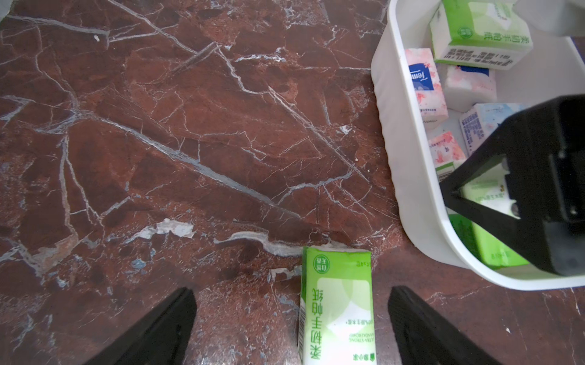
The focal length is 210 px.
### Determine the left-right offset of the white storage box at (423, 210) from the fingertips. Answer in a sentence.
With respect to the gripper tips, the lateral displacement of the white storage box at (423, 210) is 9.5 cm to the right.

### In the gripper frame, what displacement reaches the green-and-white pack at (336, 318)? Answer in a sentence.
Go 3.1 cm to the right, 5.5 cm down and 2.4 cm forward.

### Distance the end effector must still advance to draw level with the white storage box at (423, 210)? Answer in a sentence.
Depth-wise, along the approach, the white storage box at (423, 210) lies in front of the fingers by 6.1 cm.

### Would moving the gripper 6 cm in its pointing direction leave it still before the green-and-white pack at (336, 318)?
no

